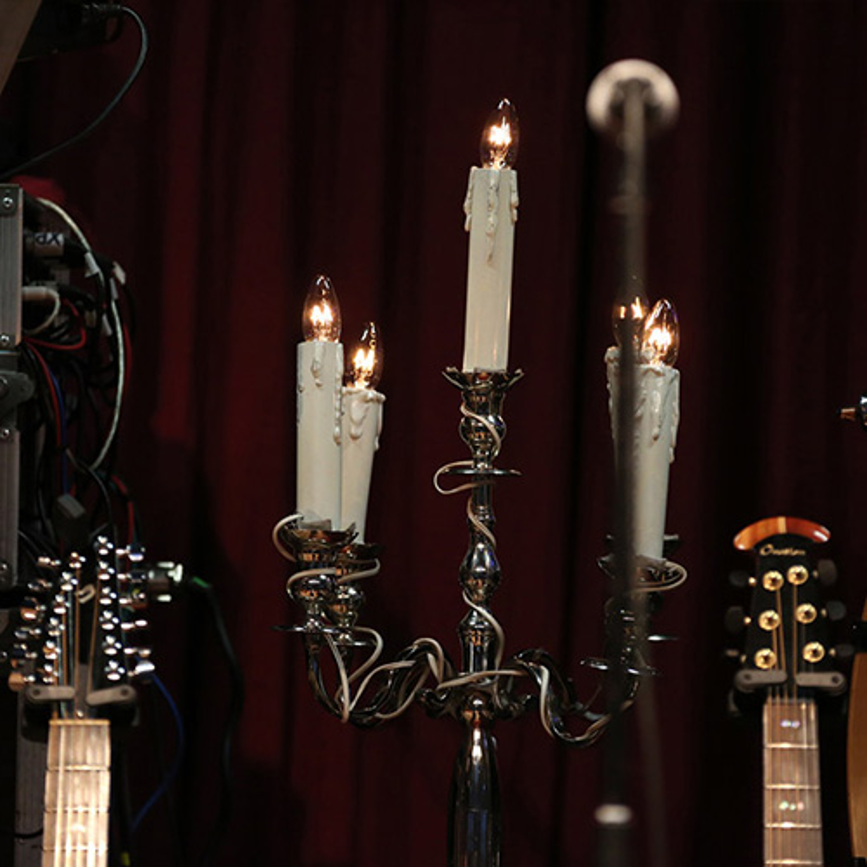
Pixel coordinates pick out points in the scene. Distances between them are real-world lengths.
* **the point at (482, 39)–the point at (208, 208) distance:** 1 ft
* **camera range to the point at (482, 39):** 7 ft
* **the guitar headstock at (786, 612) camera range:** 6 ft
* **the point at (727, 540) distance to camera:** 7 ft
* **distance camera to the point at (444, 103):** 7 ft
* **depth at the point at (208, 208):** 7 ft
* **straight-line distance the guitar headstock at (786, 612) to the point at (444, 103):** 2 ft
